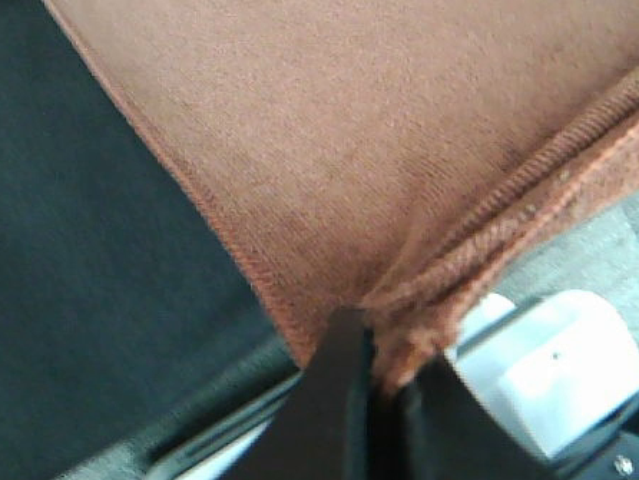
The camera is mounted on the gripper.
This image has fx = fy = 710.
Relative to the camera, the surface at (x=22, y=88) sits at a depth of 36.8cm.
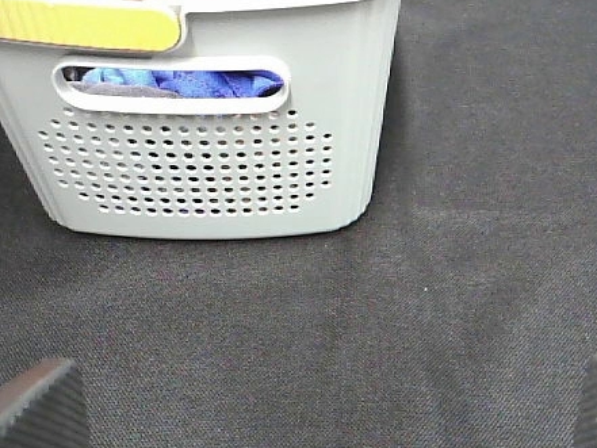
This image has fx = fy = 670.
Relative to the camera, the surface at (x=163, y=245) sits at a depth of 46.7cm.
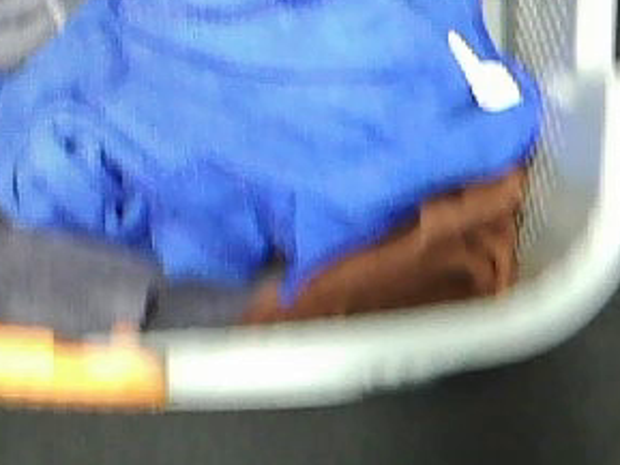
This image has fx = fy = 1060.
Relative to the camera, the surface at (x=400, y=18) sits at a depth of 38.4cm.
